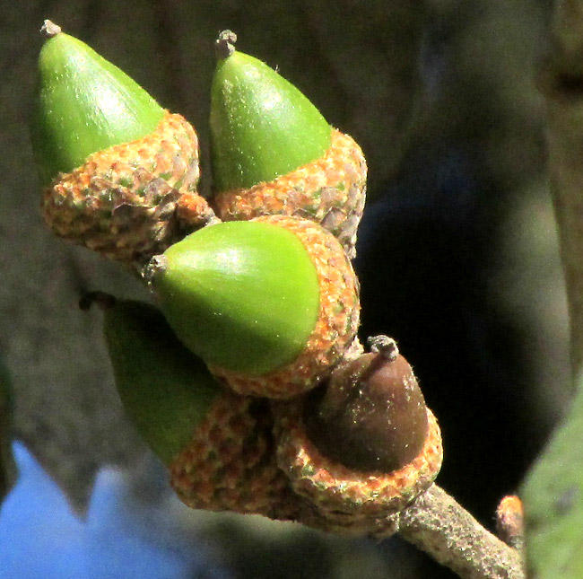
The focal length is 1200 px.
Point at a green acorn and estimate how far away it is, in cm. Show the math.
Location: (111, 155)
Opposite edges: (43, 28), (161, 250)
Apparent span = √((161 − 43)² + (250 − 28)²) = 251 px
Actual span ≈ 1.7 cm
Distance = focal length × actual span / apparent span = 1200 × 1.7 / 251 = 8.1 cm
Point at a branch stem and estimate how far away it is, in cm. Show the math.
Location: (457, 539)
Opposite edges: (408, 507), (523, 578)
Apparent span = √((523 − 408)² + (578 − 507)²) = 135 px
Actual span ≈ 1.1 cm
Distance = focal length × actual span / apparent span = 1200 × 1.1 / 135 = 9.8 cm
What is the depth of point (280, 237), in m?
0.080
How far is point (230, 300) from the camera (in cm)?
7.6
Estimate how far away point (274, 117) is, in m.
0.084
